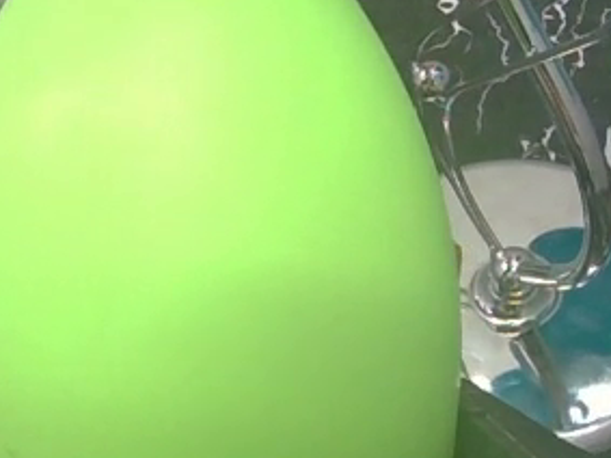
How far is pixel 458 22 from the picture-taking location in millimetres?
512

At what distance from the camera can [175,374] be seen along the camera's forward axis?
0.094 metres

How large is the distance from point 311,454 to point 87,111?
0.043m

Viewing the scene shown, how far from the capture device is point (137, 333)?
0.094 m

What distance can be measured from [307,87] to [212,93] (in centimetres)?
1.1

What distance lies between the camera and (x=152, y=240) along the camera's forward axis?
0.094 metres

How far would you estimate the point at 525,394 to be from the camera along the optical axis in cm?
37.5

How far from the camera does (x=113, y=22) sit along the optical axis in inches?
3.94

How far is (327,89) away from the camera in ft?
0.345

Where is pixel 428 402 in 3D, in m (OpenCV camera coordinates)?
(0.014, 0.020, 0.111)

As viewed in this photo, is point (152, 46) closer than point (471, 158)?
Yes

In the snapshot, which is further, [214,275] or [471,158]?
[471,158]

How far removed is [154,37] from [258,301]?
0.030 m

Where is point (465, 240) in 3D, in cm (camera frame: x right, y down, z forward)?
(6.8, 0.6, 41.6)

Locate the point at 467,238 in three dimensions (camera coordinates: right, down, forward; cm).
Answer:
(6.9, 0.5, 41.6)

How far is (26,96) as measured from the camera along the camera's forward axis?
100mm

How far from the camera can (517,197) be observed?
0.421m

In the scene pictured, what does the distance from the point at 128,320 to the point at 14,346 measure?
0.014 meters

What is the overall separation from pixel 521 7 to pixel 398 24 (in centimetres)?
25.9

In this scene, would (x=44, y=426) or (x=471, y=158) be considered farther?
(x=471, y=158)
